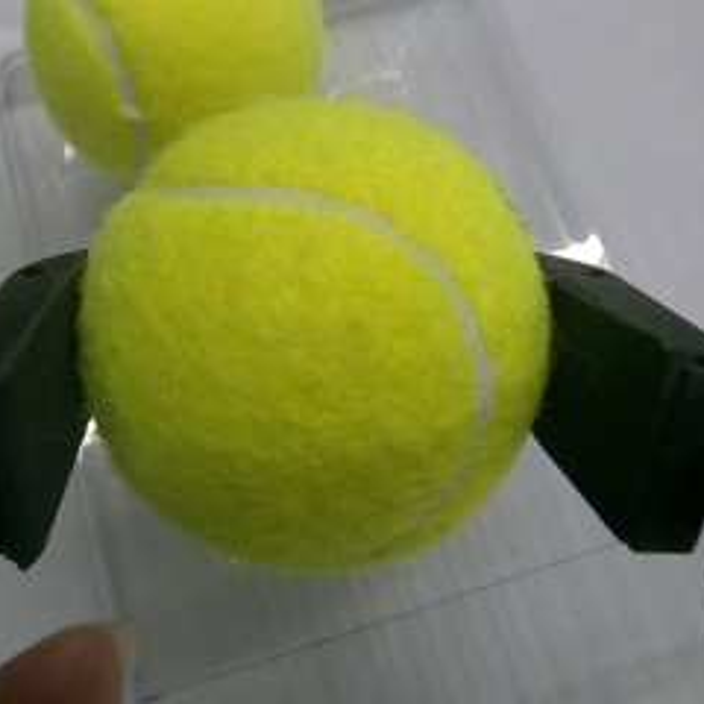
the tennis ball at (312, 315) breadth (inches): 2.6
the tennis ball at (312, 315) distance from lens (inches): 3.0
